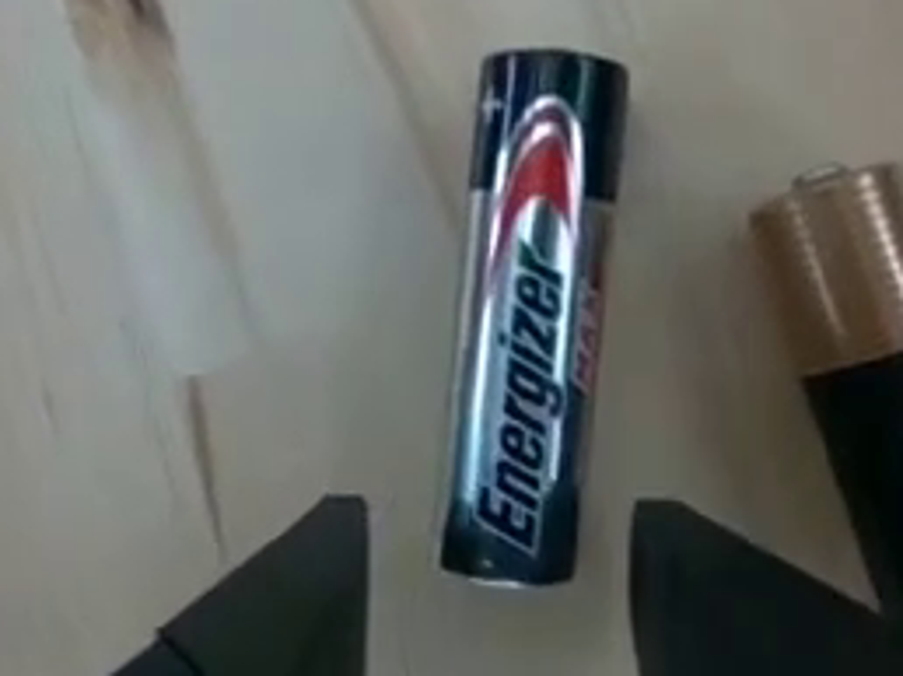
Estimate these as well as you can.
How long do you think the Energizer battery @ <551, 92> is (centimetres)? Round it. Just the number. 5
How far apart, point to point, are the copper-and-black battery @ <880, 355> and the Energizer battery @ <551, 92> (centimetres)? Round it. Just the number. 4
